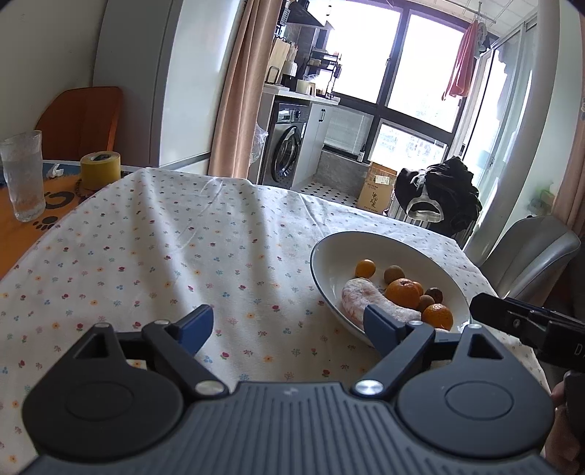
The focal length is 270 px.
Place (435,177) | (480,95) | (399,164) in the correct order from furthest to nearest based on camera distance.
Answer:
(399,164) > (480,95) > (435,177)

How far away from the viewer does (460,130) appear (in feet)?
6.677

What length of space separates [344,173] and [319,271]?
8.560 ft

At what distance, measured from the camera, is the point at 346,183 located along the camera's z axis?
9.005ft

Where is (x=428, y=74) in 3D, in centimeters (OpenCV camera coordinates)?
(134.8, -163.1, 199.1)

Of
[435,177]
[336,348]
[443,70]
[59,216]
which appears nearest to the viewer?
[336,348]

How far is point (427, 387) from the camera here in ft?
0.179

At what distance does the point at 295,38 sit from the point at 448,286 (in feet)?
9.566

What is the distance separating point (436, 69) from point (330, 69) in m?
1.067

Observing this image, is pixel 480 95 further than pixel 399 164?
No

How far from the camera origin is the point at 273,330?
0.241 metres

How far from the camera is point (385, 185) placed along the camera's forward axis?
91.07 inches

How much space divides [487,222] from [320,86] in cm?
206.4

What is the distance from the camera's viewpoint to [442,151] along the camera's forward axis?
2.316m

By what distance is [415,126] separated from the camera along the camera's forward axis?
2.308 meters

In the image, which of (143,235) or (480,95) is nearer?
(143,235)

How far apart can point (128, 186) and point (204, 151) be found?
79.1 centimetres

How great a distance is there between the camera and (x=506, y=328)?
117mm

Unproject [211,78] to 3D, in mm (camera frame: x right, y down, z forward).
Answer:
(-314, -673, 923)

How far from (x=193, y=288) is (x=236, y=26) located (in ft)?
3.773

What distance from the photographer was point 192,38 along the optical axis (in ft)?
2.336

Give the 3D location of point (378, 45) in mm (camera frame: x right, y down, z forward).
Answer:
(911, -2012, 2098)

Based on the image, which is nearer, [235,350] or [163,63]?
[235,350]
